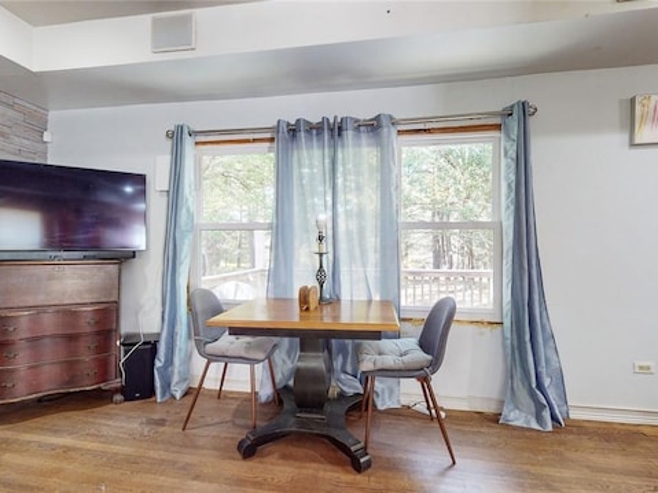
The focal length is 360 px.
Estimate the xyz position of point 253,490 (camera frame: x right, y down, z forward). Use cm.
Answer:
(-36, 114, 169)

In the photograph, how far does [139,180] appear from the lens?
2.80 metres

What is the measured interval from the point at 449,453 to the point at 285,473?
0.88 metres

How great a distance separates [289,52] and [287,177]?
0.84 metres

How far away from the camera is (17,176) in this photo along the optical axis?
2.37m

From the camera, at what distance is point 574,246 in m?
2.49

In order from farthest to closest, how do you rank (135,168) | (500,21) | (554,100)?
(135,168), (554,100), (500,21)

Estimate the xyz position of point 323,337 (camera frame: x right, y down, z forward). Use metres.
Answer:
(-0.03, 0.46, 1.84)

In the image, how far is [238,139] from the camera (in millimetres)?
2855

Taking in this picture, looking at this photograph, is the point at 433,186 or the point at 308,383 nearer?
the point at 308,383

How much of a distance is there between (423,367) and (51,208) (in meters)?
2.67

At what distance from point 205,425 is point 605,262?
282 cm

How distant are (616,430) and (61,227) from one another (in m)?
3.90

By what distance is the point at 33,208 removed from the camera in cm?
242

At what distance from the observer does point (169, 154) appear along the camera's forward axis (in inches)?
114

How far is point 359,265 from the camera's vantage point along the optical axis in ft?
8.65

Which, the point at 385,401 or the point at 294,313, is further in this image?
the point at 385,401

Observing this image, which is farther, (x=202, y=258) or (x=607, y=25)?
(x=202, y=258)

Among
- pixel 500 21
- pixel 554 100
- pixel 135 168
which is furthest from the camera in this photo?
pixel 135 168

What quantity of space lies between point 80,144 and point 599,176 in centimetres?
397

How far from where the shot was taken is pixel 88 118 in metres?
3.02

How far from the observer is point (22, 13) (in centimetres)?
220

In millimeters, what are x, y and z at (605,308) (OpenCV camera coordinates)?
(1827, 410, 2468)
